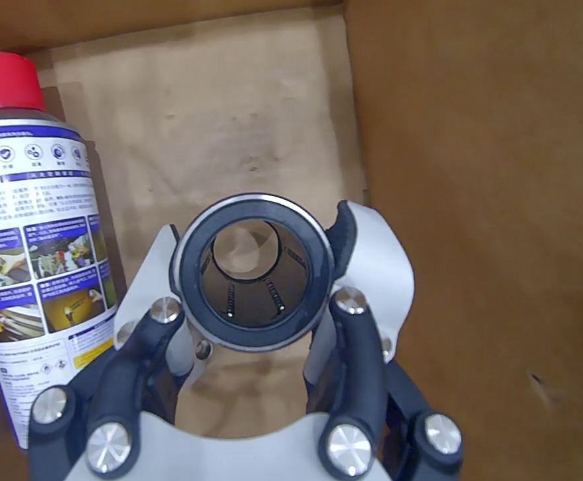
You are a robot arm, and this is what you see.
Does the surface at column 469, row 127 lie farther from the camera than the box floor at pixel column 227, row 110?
No

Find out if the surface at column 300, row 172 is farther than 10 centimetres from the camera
Yes

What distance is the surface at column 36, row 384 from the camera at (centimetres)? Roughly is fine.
~12 centimetres

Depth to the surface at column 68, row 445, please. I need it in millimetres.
~58 millimetres

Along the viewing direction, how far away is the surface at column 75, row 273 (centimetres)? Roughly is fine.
~13 centimetres

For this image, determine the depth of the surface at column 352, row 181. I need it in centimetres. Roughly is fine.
~20 centimetres

